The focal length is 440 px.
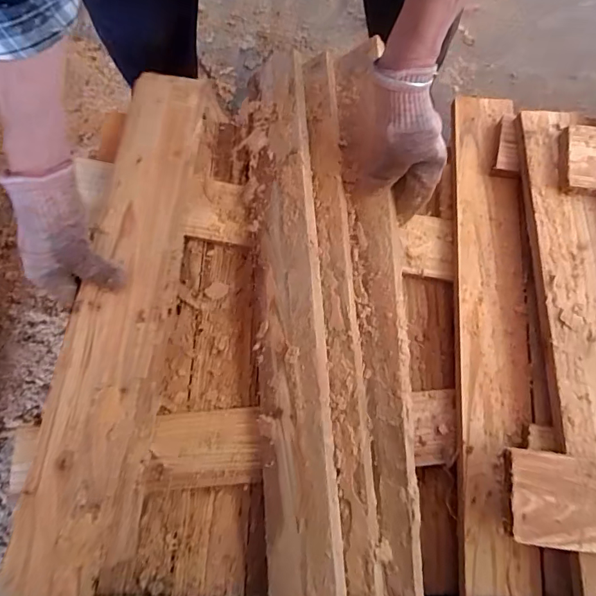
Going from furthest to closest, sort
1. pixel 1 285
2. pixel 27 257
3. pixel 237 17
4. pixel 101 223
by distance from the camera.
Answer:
1. pixel 237 17
2. pixel 1 285
3. pixel 101 223
4. pixel 27 257

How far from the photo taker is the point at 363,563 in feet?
1.32

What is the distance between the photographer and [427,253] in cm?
49.4

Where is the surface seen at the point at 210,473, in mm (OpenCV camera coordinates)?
(-85, 173, 464)

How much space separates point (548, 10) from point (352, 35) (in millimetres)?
455

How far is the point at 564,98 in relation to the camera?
2.850ft

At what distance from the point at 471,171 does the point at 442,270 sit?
123 millimetres

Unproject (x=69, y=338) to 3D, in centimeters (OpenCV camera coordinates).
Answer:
(-21.4, 3.5, 43.1)

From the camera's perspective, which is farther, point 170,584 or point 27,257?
point 170,584

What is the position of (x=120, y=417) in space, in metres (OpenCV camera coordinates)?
(-0.160, 0.105, 0.420)

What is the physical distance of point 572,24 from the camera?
92.0 cm

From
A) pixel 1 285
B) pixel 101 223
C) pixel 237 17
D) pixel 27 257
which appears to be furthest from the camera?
pixel 237 17

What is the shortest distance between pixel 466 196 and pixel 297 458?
0.34 m

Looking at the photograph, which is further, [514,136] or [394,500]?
[514,136]

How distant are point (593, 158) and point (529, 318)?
17.9cm

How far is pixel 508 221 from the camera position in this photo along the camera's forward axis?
481 millimetres

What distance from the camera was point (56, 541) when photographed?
1.325ft

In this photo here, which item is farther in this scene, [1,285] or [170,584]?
[1,285]

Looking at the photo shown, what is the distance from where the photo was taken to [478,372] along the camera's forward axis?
17.87 inches

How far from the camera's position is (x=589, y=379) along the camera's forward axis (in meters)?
0.41

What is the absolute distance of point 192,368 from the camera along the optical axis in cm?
50.3

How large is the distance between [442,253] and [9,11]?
44.1 cm

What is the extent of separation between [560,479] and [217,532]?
330 millimetres
